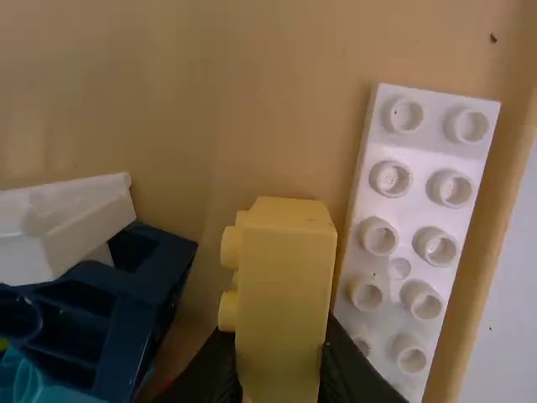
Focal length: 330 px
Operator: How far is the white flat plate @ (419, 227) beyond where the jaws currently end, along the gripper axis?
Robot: 1 centimetre
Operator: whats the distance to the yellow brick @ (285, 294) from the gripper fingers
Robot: 3 centimetres
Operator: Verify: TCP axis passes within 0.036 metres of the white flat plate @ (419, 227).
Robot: no
